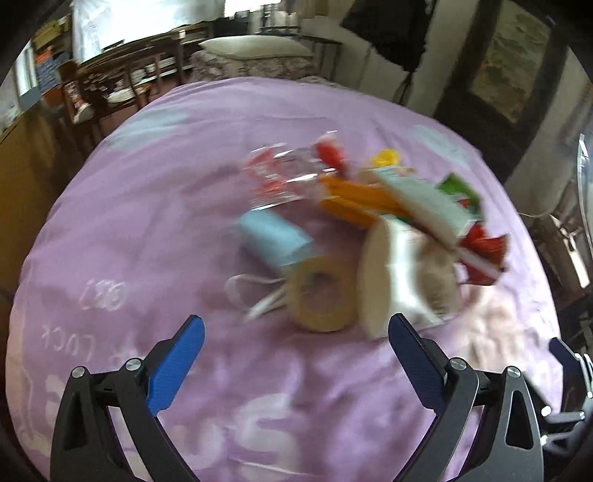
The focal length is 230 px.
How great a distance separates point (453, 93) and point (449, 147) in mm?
932

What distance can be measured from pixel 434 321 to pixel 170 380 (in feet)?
0.57

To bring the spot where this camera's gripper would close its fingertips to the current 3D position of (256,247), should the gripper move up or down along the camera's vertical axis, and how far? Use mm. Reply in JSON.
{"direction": "up", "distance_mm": 39}

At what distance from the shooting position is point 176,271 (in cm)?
16.5

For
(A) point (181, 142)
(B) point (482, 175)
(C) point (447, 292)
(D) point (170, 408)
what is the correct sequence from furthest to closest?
(B) point (482, 175)
(A) point (181, 142)
(C) point (447, 292)
(D) point (170, 408)

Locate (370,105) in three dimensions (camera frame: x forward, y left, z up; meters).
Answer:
(0.425, -0.166, 0.336)

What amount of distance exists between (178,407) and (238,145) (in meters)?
0.29

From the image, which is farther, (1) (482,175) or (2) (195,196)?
(1) (482,175)

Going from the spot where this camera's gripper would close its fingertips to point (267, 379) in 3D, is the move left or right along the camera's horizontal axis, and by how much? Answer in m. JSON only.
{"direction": "left", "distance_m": 0.020}

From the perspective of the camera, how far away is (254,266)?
0.586 feet

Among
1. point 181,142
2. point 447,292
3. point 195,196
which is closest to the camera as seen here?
point 447,292

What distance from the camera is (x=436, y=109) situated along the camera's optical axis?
37.65 inches

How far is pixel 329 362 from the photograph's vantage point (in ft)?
0.48

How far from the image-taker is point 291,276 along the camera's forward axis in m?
0.16

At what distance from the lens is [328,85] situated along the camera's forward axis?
3.705 feet

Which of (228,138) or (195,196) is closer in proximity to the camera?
(195,196)

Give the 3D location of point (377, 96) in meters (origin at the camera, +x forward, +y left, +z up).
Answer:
(1.227, -0.545, 1.072)

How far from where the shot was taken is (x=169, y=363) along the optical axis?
7.0 centimetres

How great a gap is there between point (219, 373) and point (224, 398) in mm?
18

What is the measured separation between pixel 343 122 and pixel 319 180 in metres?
0.21

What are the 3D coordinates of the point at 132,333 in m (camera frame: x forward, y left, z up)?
(0.132, 0.127, -0.062)

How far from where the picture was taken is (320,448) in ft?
0.37

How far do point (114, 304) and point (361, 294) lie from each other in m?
0.20

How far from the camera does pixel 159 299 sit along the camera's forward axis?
0.494 ft

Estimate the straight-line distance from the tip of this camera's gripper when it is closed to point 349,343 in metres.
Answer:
0.05

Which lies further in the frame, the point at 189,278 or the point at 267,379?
the point at 189,278

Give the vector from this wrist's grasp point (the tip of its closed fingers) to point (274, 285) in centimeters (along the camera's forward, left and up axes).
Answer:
(4.1, 1.8, 1.0)
